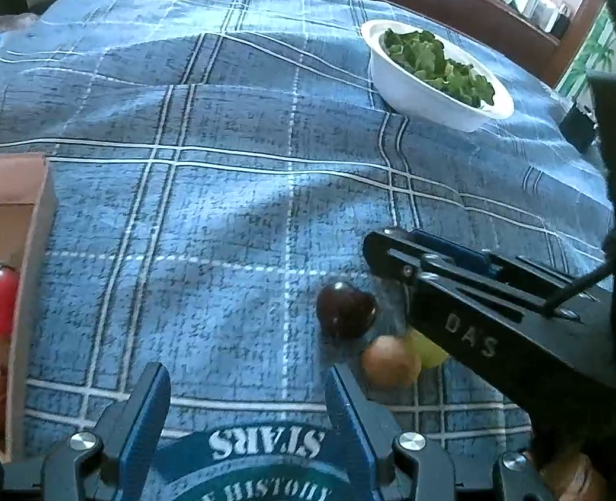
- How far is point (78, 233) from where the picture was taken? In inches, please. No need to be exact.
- 7 inches.
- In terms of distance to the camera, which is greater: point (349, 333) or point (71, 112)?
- Point (71, 112) is more distant.
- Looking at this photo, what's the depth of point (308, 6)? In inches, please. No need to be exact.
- It's roughly 16 inches from the lens.
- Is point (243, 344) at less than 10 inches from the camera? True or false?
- true
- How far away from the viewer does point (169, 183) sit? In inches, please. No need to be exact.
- Its depth is about 8 inches.
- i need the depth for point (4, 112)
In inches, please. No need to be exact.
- The camera is 7 inches from point (4, 112).
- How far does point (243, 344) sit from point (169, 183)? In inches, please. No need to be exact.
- It comes to 4 inches.
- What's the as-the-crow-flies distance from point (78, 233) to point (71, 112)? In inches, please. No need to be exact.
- It comes to 4 inches.
